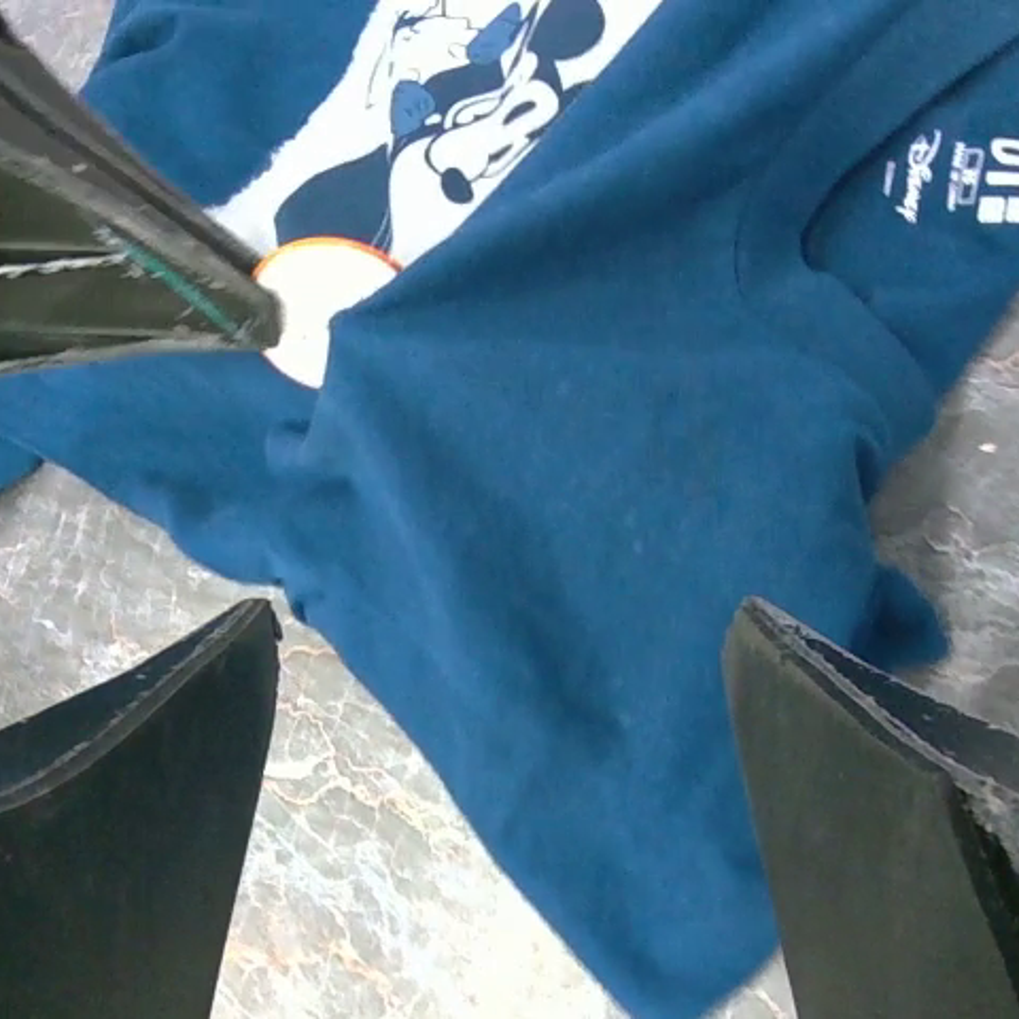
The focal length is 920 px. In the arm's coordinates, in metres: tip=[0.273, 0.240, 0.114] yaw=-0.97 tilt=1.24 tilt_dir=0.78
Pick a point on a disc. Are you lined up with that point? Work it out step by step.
Disc: at (325, 298)
Where the gripper would land if it went straight down: (664, 675)
Error right in the picture ≈ -0.056 m
Error up in the picture ≈ 0.083 m
Picture right, in the arm's axes = (cos(yaw), sin(yaw)) = (cos(-0.97), sin(-0.97)) = (0.565, -0.825)
Picture up, in the arm's axes = (-sin(yaw), cos(yaw)) = (0.825, 0.565)
Move = error right × picture right + error up × picture up = -0.056 × (0.565, -0.825) + 0.083 × (0.825, 0.565) = (0.037, 0.093) m
Goal = tip + move = (0.273, 0.240) + (0.037, 0.093) = (0.310, 0.333) m
Length of the move = √(0.037² + 0.093²) = 0.100 m
Lined up (within 0.02 m)? 0.100 ≥ 0.02, so no
